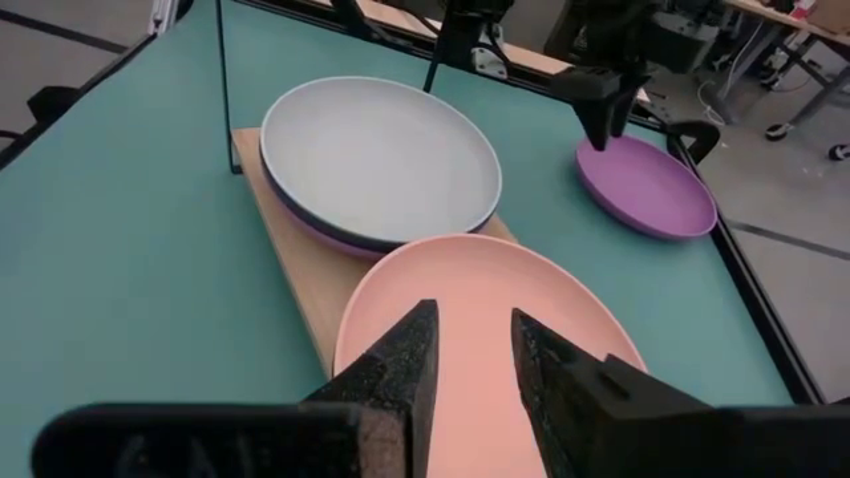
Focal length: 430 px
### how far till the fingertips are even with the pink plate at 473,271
6.5 inches

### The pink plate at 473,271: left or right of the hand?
right

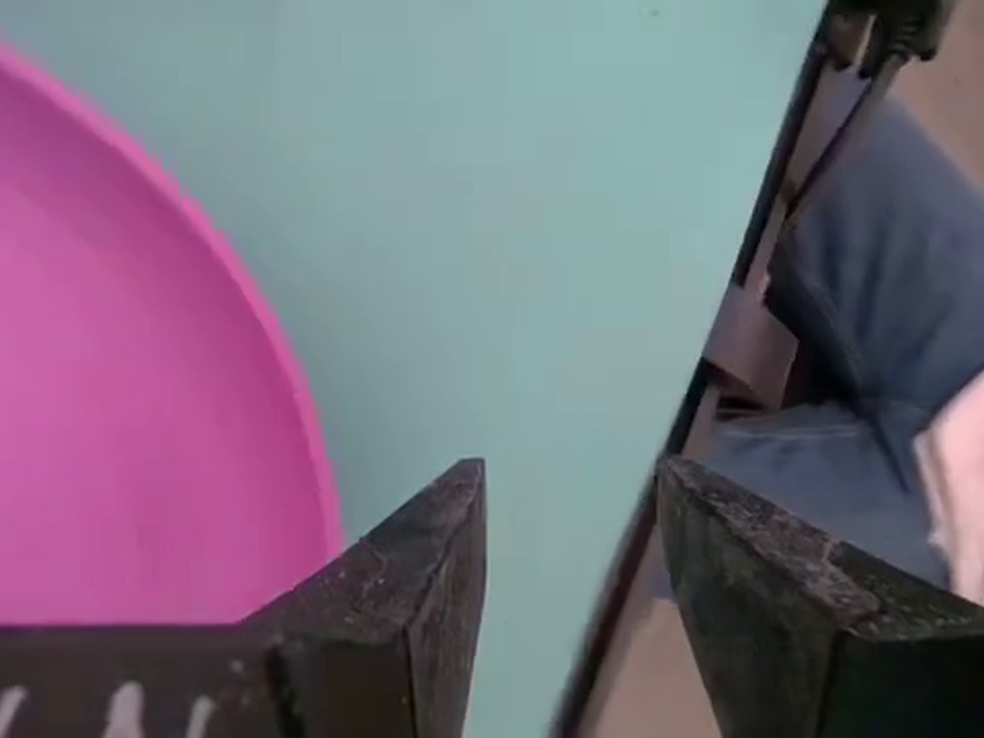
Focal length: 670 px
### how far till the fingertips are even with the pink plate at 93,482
0.4 inches

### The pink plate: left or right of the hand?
left

